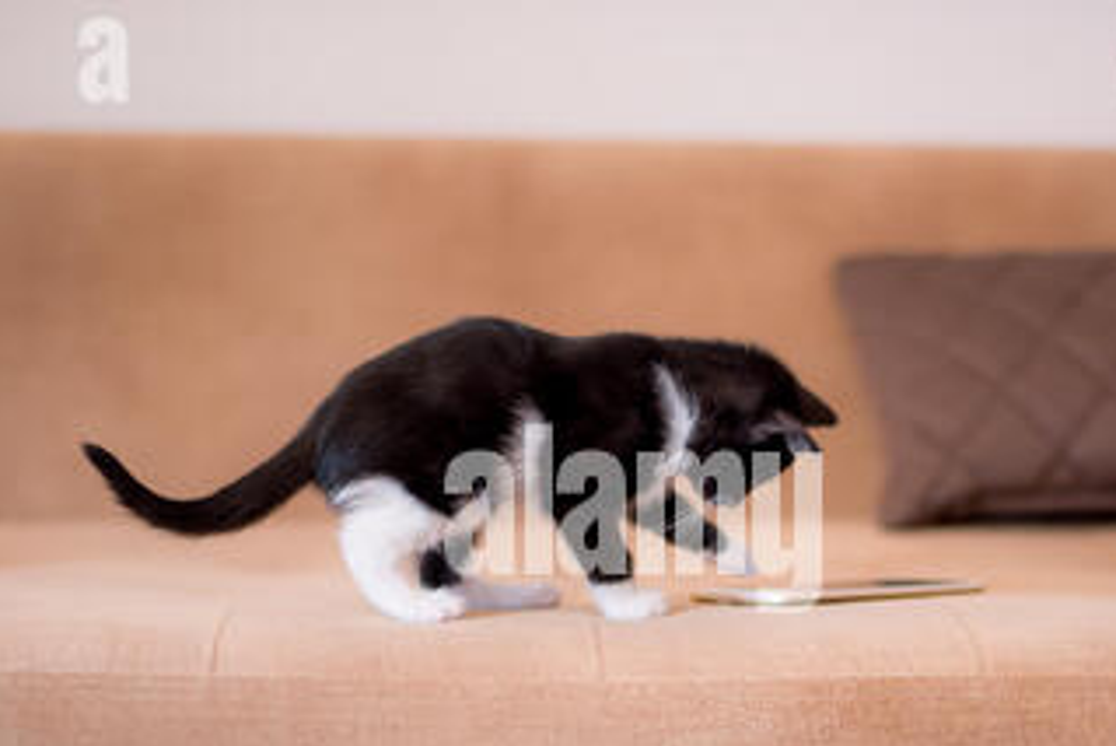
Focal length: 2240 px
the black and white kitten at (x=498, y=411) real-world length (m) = 0.325
